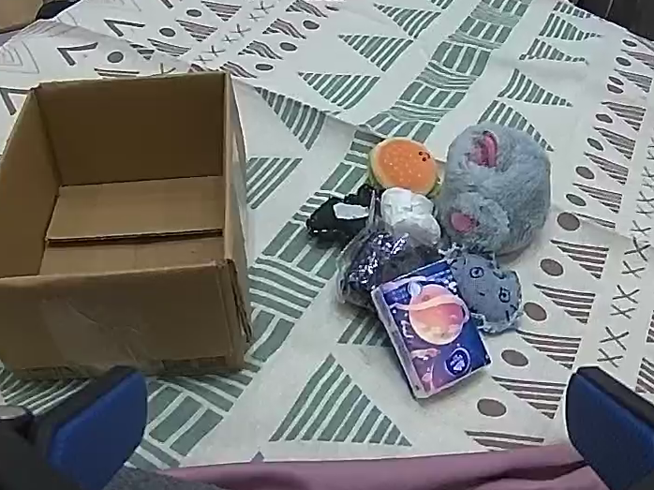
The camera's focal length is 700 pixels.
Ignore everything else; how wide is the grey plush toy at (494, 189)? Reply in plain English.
For the grey plush toy at (494, 189), the width is 7.9 cm.
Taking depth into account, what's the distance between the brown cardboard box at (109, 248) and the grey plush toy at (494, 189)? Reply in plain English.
Straight-line distance, the brown cardboard box at (109, 248) to the grey plush toy at (494, 189): 27.5 cm.
